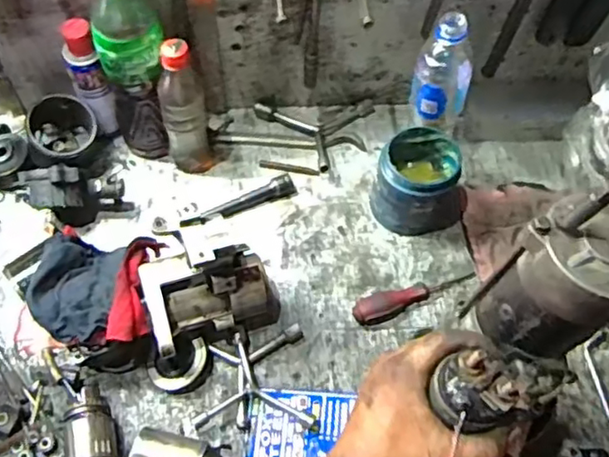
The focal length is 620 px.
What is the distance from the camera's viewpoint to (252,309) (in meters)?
0.668

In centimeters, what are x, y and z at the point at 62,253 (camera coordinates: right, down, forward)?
(-25.8, 2.7, 63.7)

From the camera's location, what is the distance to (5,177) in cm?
80.4

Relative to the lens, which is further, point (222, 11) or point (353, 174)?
point (353, 174)

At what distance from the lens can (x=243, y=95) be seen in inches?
34.50

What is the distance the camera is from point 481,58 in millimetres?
830

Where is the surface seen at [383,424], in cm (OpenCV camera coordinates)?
(5.5, 13.9, 43.6)

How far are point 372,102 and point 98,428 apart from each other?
581 mm

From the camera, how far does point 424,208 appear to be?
756mm

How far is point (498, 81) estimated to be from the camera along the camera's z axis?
864mm

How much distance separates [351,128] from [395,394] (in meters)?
0.513

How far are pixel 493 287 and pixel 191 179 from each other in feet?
1.525

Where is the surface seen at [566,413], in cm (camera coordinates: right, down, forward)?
(28.0, 20.2, 68.9)

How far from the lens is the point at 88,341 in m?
0.618

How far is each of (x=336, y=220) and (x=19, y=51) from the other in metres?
0.453

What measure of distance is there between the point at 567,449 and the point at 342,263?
316mm

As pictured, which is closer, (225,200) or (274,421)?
(274,421)

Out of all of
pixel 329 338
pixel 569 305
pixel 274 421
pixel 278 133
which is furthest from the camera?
pixel 278 133

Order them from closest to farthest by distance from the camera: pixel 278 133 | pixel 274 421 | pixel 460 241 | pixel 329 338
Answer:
pixel 274 421 < pixel 329 338 < pixel 460 241 < pixel 278 133

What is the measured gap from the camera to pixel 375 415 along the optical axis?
0.441 meters

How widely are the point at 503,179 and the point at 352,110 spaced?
221 millimetres

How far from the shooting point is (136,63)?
2.301 ft

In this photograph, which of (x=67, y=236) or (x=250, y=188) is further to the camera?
(x=250, y=188)
